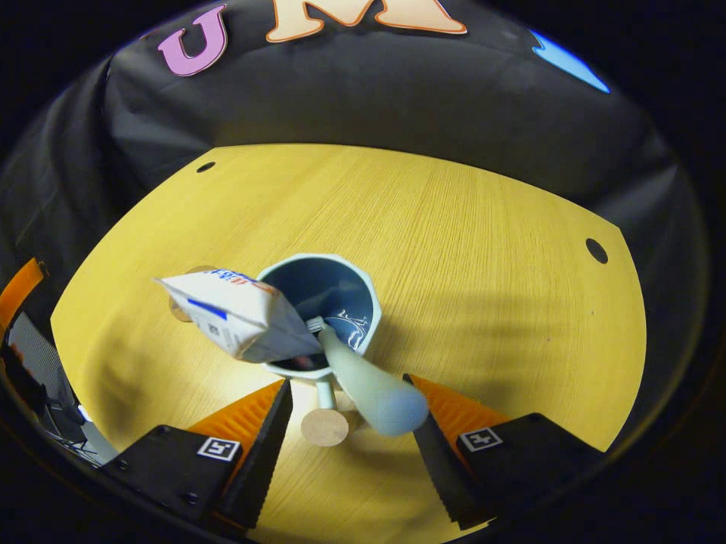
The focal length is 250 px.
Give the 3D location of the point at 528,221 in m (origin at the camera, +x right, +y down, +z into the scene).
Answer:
(0.241, -0.084, 0.287)

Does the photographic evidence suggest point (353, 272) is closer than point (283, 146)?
Yes

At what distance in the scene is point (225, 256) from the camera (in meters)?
0.27

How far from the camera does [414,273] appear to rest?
0.24m

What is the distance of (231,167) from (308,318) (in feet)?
1.52

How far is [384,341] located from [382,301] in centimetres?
4.3

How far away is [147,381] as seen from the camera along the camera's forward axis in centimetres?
16.0

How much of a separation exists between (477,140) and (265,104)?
44.8cm

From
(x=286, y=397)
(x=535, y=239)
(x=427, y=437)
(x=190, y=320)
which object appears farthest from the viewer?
(x=535, y=239)

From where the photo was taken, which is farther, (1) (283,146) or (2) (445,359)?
(1) (283,146)

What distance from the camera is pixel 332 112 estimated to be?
1.283 ft

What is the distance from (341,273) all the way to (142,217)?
0.53 m

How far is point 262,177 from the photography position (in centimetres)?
38.1

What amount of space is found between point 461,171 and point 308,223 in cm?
28.4

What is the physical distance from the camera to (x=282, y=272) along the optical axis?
146mm

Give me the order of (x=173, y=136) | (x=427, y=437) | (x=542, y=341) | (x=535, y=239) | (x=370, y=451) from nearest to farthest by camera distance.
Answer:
(x=427, y=437), (x=370, y=451), (x=542, y=341), (x=535, y=239), (x=173, y=136)

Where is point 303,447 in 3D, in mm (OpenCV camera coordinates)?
(-42, 155, 137)

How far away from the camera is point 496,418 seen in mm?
77

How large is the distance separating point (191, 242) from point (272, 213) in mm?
132

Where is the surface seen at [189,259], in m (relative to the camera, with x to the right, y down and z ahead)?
(-0.232, -0.021, 0.266)

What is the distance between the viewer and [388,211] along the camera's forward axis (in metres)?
0.30

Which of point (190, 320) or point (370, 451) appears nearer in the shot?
point (370, 451)

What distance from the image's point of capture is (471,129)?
1.101 ft
